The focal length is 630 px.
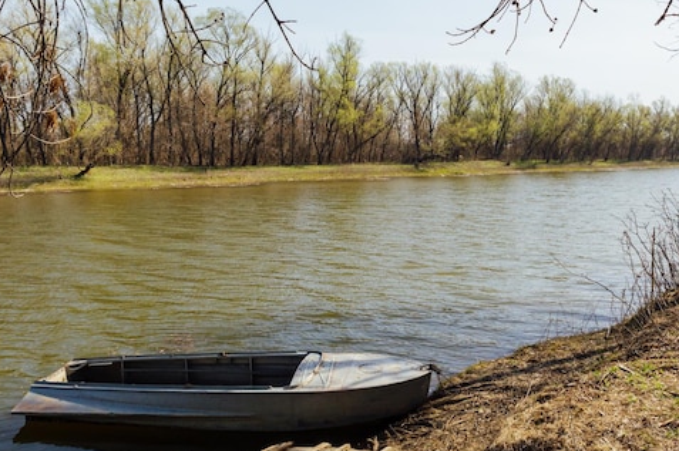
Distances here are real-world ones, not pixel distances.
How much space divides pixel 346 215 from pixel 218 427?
22390 mm

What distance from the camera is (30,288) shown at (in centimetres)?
1680

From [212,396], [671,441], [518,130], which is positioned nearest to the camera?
[671,441]

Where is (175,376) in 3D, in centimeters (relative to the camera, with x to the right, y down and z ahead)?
(-250, 231, 988)

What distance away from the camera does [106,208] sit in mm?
32662

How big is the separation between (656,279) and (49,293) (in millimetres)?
13972

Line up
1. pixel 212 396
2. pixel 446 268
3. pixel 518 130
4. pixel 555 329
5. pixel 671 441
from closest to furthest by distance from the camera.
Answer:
pixel 671 441, pixel 212 396, pixel 555 329, pixel 446 268, pixel 518 130

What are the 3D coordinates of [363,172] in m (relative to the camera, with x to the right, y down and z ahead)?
(2.27, -4.91, 57.97)

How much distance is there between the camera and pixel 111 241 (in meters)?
23.4

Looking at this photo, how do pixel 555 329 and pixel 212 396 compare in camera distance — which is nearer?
pixel 212 396

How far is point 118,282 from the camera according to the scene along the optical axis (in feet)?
57.2

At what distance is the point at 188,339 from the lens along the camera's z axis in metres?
12.6

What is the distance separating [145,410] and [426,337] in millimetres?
5436

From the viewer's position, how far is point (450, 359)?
10.8m

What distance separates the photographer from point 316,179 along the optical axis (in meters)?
54.1

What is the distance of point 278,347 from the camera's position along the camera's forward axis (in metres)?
11.9

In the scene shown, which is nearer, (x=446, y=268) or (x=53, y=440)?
(x=53, y=440)

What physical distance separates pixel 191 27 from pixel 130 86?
5171cm

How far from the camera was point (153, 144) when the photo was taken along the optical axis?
54.1 meters

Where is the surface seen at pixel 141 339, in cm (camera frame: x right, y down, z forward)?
(-391, 225, 1277)

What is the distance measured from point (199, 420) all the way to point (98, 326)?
19.6 ft

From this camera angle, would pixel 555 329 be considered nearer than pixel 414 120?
Yes

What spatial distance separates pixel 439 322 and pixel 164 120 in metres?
46.0
